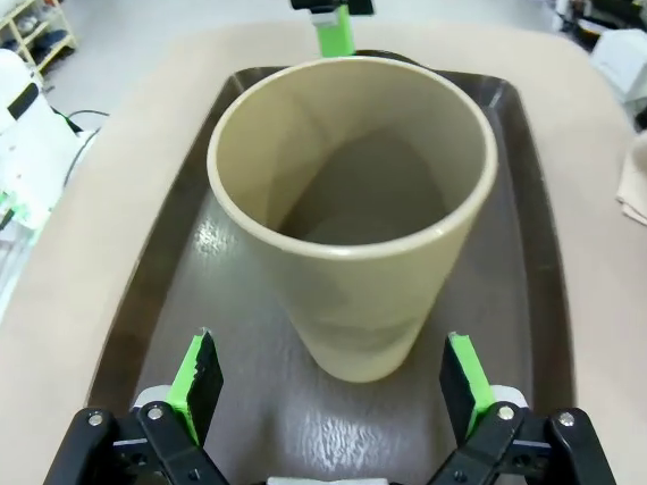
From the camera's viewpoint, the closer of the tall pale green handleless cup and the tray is the tall pale green handleless cup.
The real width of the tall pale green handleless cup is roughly 82 millimeters.
